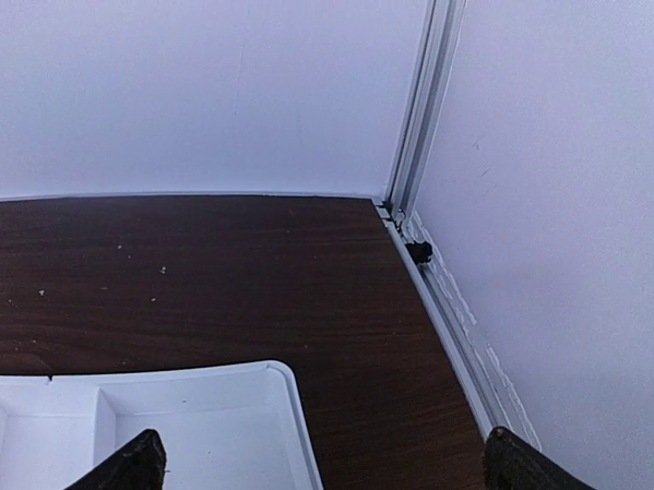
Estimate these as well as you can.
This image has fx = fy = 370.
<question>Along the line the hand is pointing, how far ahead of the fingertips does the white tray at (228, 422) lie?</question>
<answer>approximately 0.079 m</answer>
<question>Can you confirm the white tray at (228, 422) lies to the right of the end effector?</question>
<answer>no</answer>
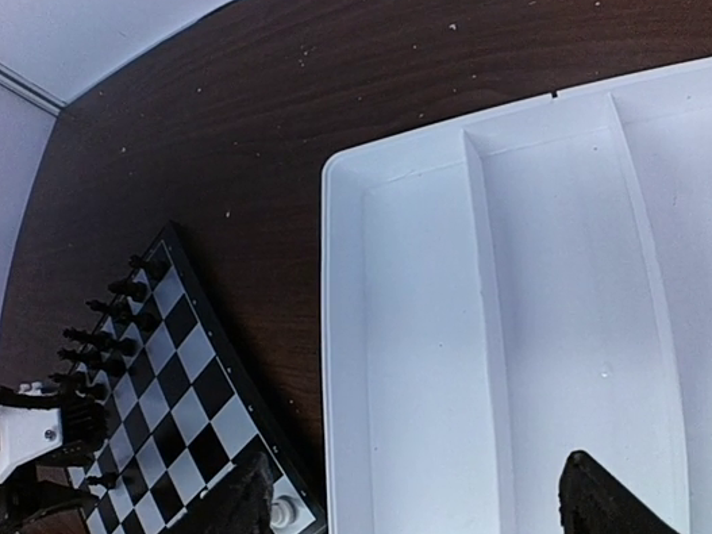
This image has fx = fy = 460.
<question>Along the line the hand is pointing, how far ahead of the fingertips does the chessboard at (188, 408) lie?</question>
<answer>approximately 0.145 m</answer>
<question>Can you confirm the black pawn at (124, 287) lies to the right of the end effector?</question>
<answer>no</answer>
